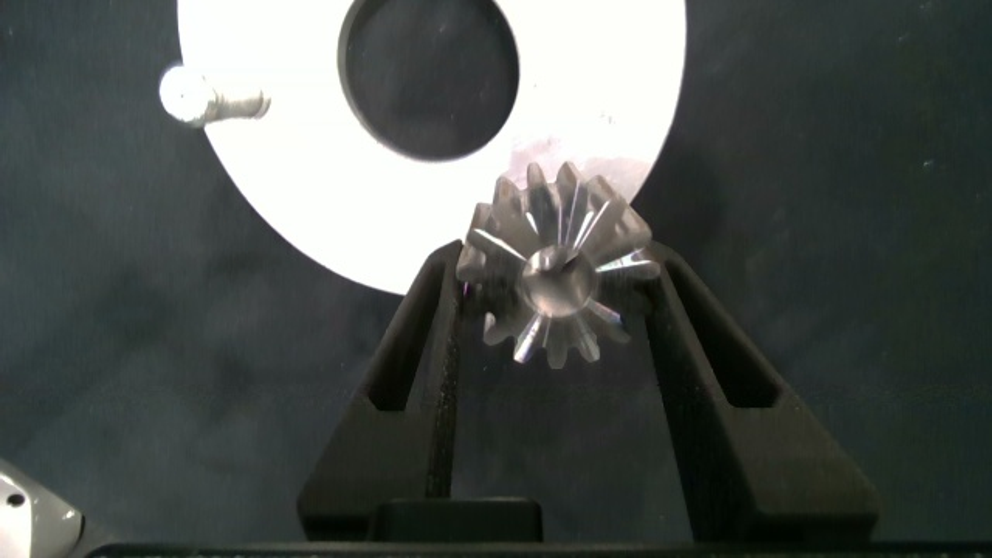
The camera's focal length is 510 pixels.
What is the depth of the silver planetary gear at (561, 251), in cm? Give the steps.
Actual size ≈ 4.4 cm
Opposite edges: (513, 356), (597, 176)
Apparent size = sqrt((597 - 513)^2 + (356 - 176)^2) = 199 px
Depth = focal length * actual size / apparent size = 510 * 4.4 / 199 = 11.3 cm
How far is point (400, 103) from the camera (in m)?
0.146
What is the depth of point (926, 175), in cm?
14.7
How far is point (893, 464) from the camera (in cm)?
18.9
